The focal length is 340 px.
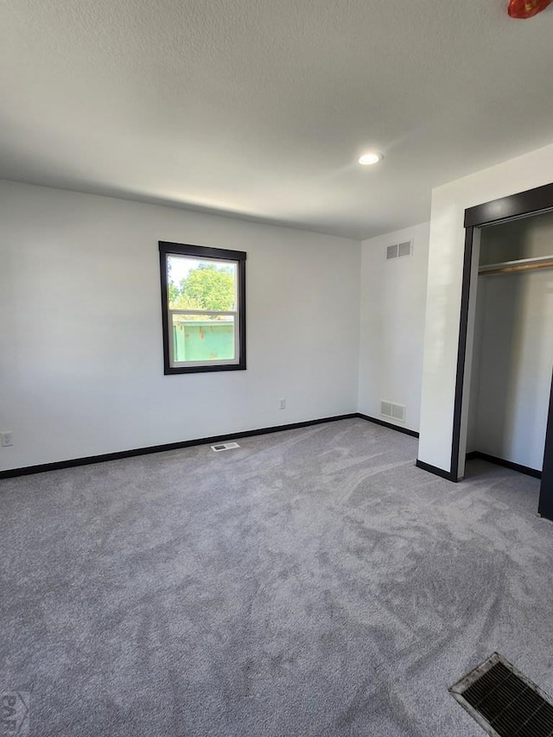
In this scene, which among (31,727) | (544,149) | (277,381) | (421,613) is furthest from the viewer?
(277,381)

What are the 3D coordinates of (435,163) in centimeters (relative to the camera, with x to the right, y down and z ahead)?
(119, -154, 255)

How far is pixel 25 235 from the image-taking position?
3025 millimetres

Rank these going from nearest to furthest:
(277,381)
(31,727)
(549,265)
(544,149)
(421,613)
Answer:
(31,727) < (421,613) < (544,149) < (549,265) < (277,381)

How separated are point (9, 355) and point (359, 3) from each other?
3480 mm

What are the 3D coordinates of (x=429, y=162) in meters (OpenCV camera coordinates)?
(1.13, -1.53, 2.53)

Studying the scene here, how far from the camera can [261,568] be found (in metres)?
1.97

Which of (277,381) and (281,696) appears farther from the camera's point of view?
(277,381)

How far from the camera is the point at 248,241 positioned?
406 centimetres

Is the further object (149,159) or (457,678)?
(149,159)

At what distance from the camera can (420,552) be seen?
6.88ft

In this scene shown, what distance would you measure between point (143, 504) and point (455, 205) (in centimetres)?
359

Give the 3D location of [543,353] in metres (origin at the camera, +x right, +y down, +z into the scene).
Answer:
(2.43, -0.13, 3.10)

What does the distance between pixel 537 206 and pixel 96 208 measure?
3695 millimetres

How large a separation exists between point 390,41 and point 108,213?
283 centimetres

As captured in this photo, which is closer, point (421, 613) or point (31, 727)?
point (31, 727)

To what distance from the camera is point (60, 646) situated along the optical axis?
149 cm

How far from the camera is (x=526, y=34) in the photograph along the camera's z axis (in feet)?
4.64

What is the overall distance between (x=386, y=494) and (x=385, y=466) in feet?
1.93

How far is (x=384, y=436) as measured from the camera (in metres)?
4.30

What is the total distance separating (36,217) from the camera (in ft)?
10.0

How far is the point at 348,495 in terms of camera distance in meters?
2.83

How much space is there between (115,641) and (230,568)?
65cm
